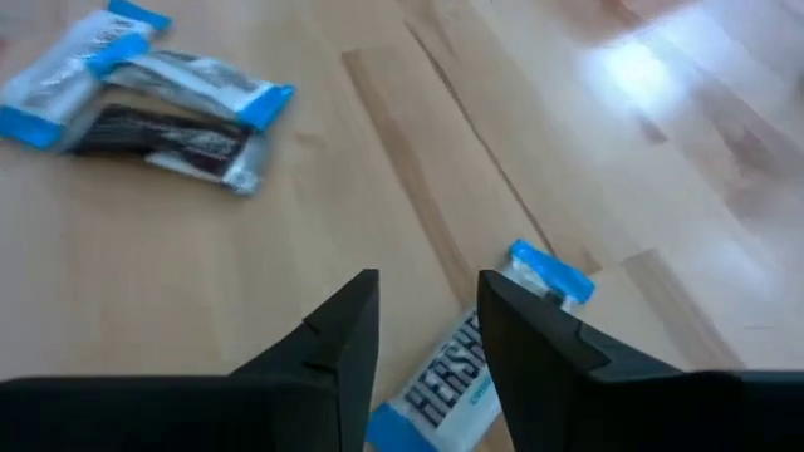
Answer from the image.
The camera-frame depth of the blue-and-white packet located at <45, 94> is eighteen centimetres.
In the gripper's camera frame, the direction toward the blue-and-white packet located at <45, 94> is up.
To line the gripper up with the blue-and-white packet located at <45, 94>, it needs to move seventeen centimetres left.
